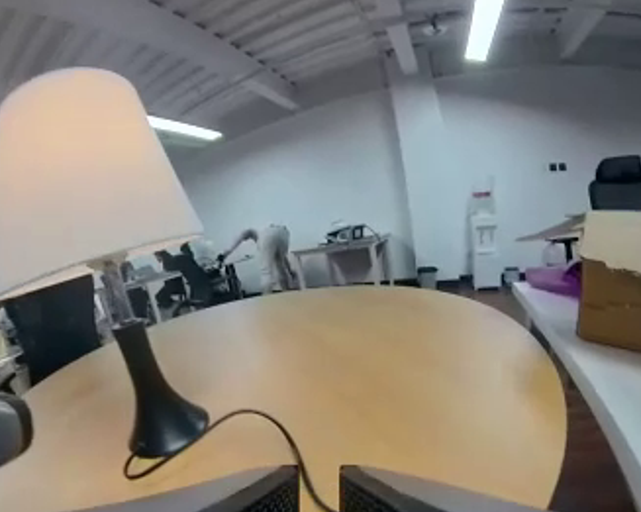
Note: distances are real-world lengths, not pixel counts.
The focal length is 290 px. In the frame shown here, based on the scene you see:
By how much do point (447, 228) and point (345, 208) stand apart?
4.548 feet

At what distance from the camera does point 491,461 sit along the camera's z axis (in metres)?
0.17

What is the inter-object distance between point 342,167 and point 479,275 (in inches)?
89.16

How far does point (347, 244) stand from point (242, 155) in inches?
97.03

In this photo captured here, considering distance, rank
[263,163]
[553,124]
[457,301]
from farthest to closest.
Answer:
[263,163]
[553,124]
[457,301]

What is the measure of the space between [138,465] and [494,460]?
1.095 feet

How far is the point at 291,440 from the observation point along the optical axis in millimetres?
232

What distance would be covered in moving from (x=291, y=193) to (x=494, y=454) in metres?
4.37

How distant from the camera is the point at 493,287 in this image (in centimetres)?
329.7

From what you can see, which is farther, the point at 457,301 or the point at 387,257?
the point at 387,257

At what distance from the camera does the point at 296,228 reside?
4440 millimetres

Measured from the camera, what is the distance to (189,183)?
4.95 meters

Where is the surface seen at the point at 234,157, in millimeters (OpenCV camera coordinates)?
(-1344, -1578, 4604)

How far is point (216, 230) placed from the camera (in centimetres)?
490.8

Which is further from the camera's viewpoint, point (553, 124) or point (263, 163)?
point (263, 163)

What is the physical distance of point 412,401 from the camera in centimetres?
27.8

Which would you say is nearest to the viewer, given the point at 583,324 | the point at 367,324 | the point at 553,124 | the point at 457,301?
the point at 583,324

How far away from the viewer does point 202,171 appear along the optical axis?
190.33 inches

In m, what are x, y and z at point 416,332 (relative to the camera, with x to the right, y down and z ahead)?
(0.163, 0.125, 0.470)

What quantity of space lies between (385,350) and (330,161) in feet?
12.98

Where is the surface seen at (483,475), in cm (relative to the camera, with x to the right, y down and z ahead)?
(12.4, 15.6, 16.2)

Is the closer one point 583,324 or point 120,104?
point 120,104

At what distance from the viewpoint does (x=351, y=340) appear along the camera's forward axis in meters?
0.48
